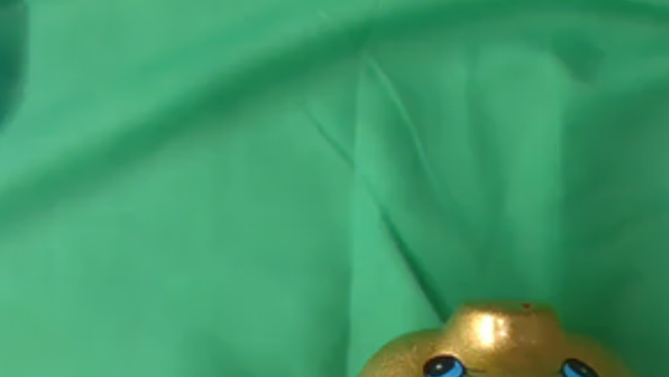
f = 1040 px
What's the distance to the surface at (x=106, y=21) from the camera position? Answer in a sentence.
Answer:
The surface at (x=106, y=21) lies at roughly 42.1 centimeters from the camera.
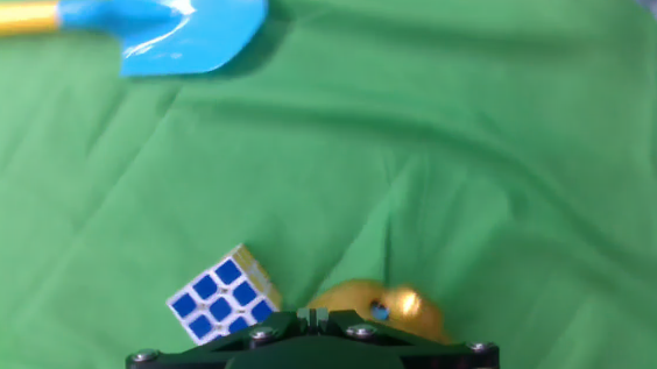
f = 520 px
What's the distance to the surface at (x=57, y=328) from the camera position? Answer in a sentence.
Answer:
The surface at (x=57, y=328) lies at roughly 40.6 centimeters from the camera.
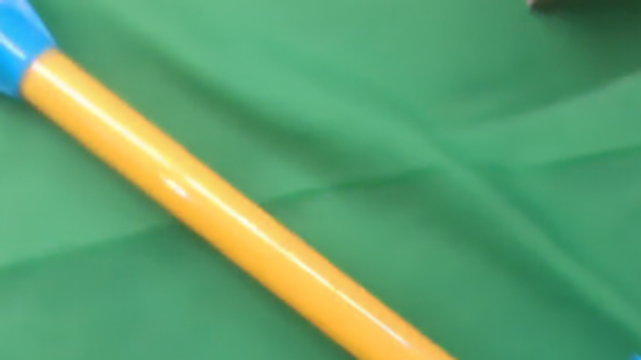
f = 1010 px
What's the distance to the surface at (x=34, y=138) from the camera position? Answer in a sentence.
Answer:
The surface at (x=34, y=138) lies at roughly 35.4 centimeters from the camera.
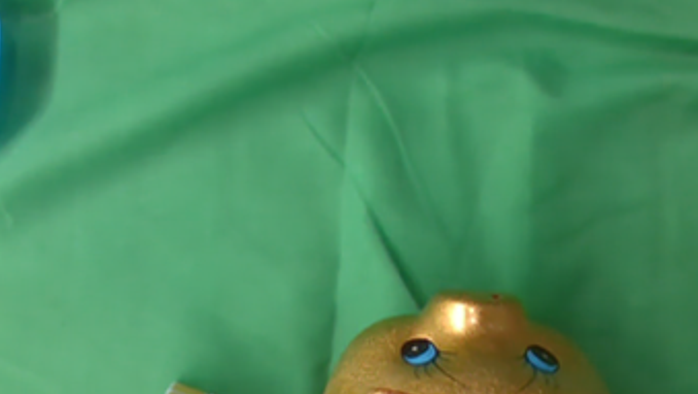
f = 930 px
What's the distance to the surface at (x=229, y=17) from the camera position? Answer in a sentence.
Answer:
The surface at (x=229, y=17) lies at roughly 42.1 centimeters from the camera.
